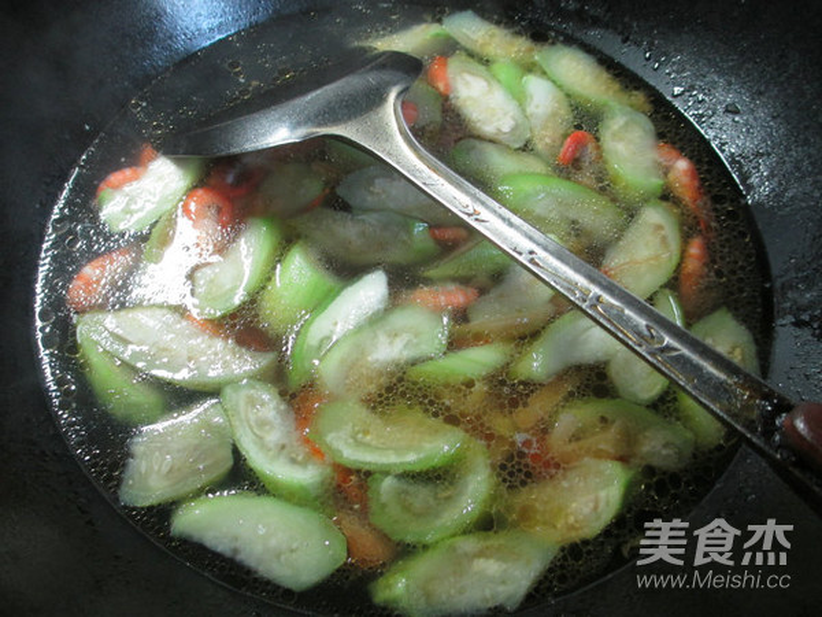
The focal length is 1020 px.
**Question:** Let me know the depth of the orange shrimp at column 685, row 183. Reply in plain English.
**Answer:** I'd say 38.3 cm.

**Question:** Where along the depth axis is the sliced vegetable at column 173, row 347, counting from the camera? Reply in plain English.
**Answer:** Around 34.8 cm.

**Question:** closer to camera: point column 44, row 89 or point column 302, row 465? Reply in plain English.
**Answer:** That's point column 302, row 465.

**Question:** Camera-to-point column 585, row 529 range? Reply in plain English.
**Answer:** Point column 585, row 529 sits about 31.6 cm away.

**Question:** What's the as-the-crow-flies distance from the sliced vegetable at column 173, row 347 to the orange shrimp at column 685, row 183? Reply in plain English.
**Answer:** 19.7 cm or so.

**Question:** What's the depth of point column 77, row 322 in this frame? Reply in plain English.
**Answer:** That's 36.2 cm.

